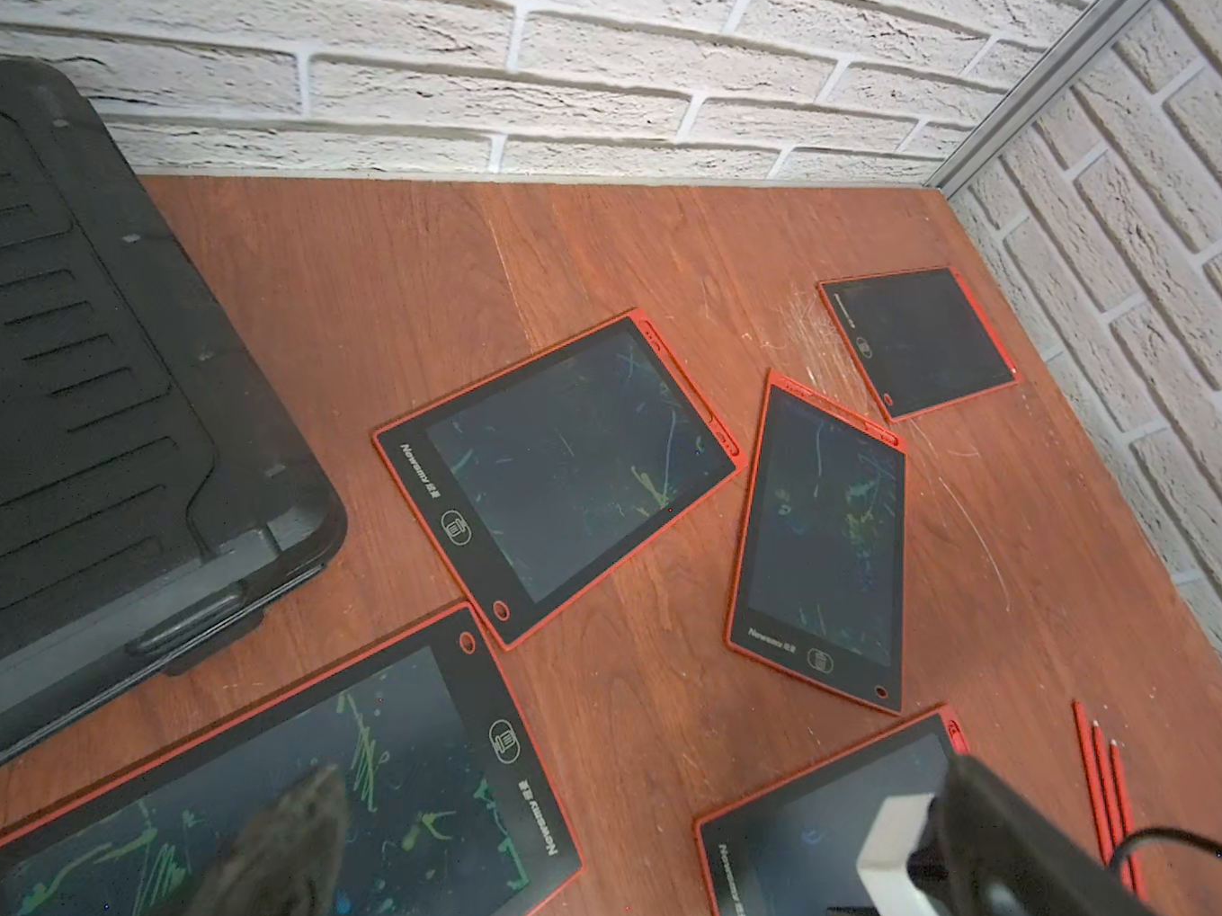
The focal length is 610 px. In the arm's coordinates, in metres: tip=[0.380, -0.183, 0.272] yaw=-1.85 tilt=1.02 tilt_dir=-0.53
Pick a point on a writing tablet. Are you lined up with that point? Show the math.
Writing tablet: at (550, 465)
Spot straight below the gripper: (459, 787)
Gap right in the picture ≈ 0.032 m
Gap up in the picture ≈ 0.172 m
Picture right, in the arm's axes = (cos(yaw), sin(yaw)) = (cos(-1.85), sin(-1.85)) = (-0.276, -0.961)
Picture up, in the arm's axes = (-sin(yaw), cos(yaw)) = (0.961, -0.276)
Move = gap right × picture right + gap up × picture up = 0.032 × (-0.276, -0.961) + 0.172 × (0.961, -0.276) = (0.156, -0.078) m
Goal = tip + move = (0.380, -0.183) + (0.156, -0.078) = (0.536, -0.261) m
Distance to move = √(0.156² + (-0.078)²) = 0.174 m
Lined up (within 0.02 m)? 0.174 ≥ 0.02, so no
